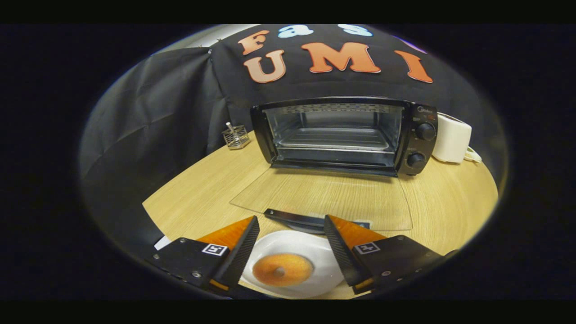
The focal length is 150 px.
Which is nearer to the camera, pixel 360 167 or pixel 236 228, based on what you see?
pixel 236 228

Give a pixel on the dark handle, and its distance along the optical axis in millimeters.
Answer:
(297, 218), 208 millimeters

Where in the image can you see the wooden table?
(450, 202)

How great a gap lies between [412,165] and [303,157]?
24.8 centimetres

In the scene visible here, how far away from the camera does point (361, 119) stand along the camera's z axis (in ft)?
1.361

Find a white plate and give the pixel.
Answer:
(292,245)

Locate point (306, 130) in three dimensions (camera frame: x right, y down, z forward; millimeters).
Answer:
(44, -137, 456)

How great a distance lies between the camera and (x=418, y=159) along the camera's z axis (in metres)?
0.193

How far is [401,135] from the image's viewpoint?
204 mm

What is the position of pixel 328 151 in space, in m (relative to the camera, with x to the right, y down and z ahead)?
(0.077, -0.040, 0.311)

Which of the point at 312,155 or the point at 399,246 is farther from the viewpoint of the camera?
the point at 312,155

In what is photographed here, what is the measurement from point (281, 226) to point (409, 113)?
306 millimetres

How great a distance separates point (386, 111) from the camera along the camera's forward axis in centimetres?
20.6

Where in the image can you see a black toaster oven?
[344,135]

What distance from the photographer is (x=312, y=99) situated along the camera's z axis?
0.242 metres

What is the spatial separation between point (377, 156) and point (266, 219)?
0.846 feet

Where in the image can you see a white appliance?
[451,138]

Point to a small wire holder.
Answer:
(236,137)

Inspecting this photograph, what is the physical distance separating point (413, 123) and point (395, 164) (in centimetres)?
10.7

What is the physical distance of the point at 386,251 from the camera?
0.059m

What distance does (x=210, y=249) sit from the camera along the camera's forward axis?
6.5 cm

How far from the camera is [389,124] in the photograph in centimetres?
27.5

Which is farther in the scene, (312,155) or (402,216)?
(312,155)
